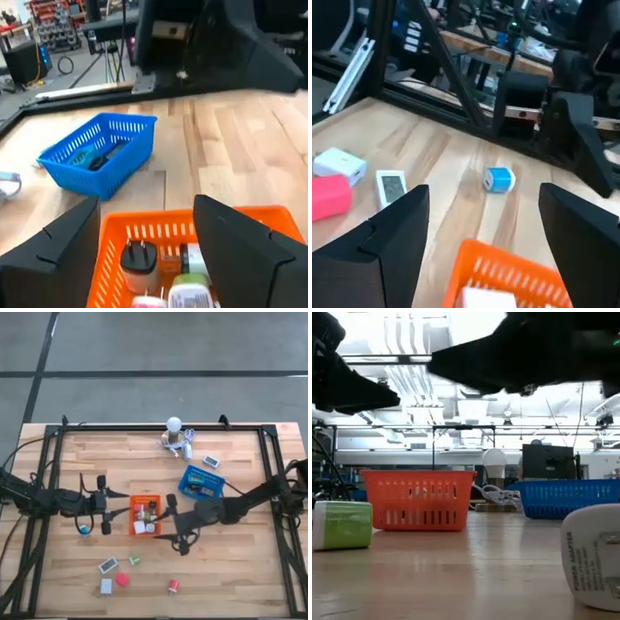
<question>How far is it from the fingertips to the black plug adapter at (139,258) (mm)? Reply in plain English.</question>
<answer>Something like 136 millimetres.</answer>
